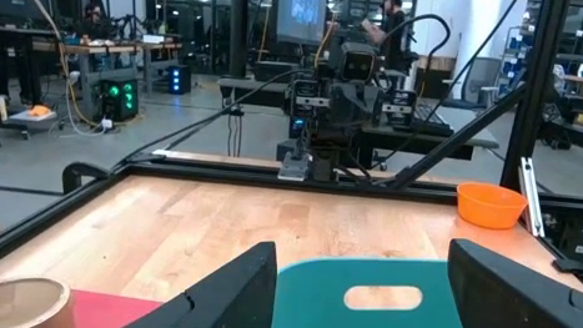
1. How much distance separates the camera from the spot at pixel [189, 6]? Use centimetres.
548 centimetres
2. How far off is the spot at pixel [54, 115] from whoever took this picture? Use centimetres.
429 centimetres
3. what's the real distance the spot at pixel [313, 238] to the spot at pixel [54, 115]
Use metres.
4.46 metres
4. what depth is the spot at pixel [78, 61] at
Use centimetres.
468 centimetres
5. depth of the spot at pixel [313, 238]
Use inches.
23 inches
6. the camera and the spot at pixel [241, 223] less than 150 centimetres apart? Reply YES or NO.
YES
